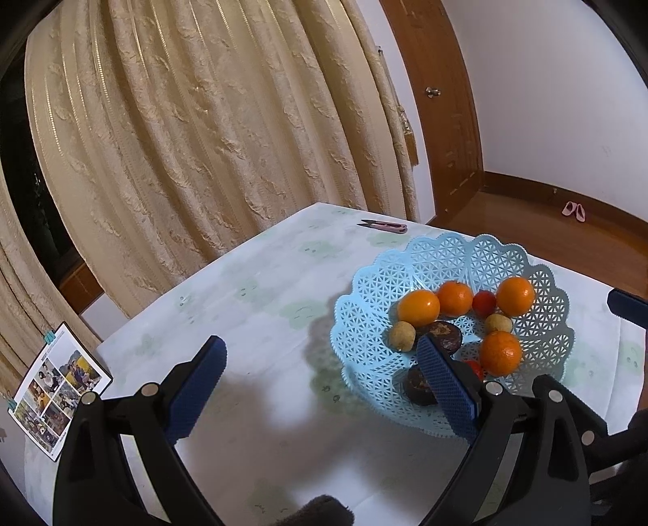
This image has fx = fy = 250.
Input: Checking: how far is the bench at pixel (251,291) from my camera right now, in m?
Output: 0.389 m
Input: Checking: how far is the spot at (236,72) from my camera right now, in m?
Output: 0.564 m
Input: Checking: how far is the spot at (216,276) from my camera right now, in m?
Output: 0.464 m
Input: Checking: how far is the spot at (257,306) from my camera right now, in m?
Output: 0.355 m
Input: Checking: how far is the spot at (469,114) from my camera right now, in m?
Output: 1.548 m
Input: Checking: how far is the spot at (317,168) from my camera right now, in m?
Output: 0.786 m
